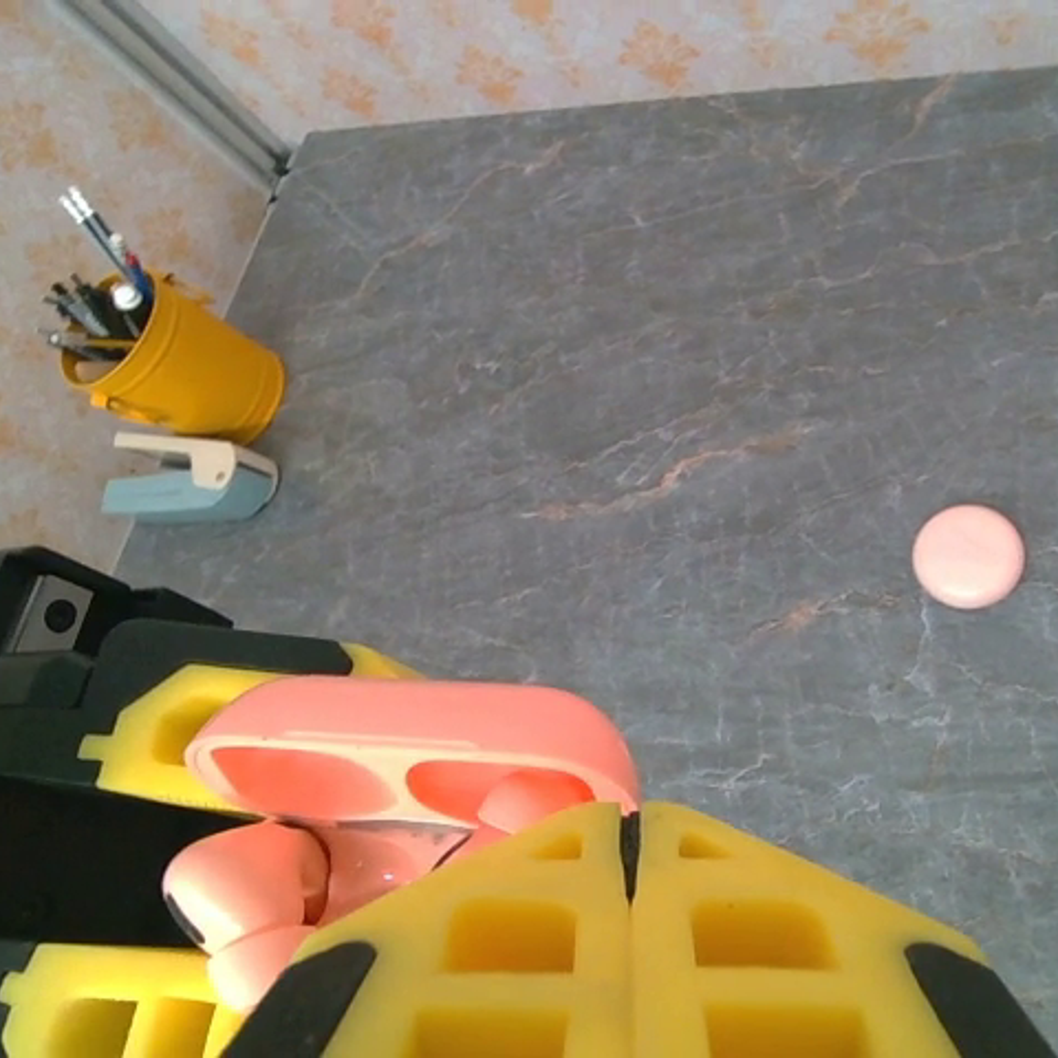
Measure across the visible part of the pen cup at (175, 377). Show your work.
True size ≈ 9.2 cm
Endpoints: (137, 422), (223, 322)
Size in pixels = √((223 - 137)² + (422 - 322)²) = 132 px
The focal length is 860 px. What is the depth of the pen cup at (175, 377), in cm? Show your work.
Distance = focal length · true size / size in pixels = 860 · 9.2 / 132 = 59.9 cm
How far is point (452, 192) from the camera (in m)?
0.660
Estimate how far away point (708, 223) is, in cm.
55.0
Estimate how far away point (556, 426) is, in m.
0.543
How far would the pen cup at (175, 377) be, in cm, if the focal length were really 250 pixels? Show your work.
Distance = focal length · true size / size in pixels = 250 · 9.2 / 132 = 17.4 cm
